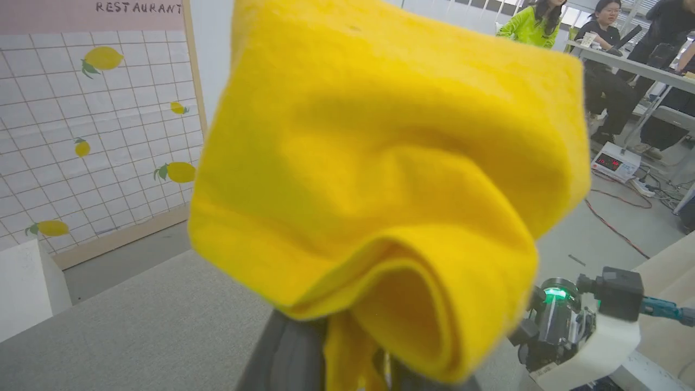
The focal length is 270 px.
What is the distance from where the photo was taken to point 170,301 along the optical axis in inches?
13.99

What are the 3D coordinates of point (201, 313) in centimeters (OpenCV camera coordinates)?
(-20.0, 17.2, 35.0)

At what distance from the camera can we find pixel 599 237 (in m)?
1.449

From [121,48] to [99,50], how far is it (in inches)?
1.62

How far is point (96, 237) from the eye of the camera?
0.740 meters

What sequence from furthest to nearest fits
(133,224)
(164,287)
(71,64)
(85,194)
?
(133,224) > (85,194) > (71,64) > (164,287)

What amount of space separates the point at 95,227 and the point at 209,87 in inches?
20.43

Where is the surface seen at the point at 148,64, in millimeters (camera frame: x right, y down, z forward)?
(-479, -292, 612)

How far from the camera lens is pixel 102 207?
708 mm

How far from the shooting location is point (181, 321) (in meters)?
0.337

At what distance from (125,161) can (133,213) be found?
18.8 centimetres

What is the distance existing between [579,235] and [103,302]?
1.960 m

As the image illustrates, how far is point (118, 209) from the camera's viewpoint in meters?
0.742

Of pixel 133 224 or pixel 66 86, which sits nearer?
pixel 66 86

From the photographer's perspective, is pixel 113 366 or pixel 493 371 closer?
pixel 113 366

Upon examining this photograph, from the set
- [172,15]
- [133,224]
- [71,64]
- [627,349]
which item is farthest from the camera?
[133,224]

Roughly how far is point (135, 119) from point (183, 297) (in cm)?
53.7

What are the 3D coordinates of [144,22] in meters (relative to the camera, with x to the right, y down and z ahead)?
(-0.458, -0.366, 0.565)

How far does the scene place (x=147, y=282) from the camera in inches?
14.66

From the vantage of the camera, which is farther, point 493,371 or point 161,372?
point 493,371

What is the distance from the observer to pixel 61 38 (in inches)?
19.07

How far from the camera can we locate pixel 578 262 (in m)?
1.257

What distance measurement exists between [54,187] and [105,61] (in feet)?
1.097
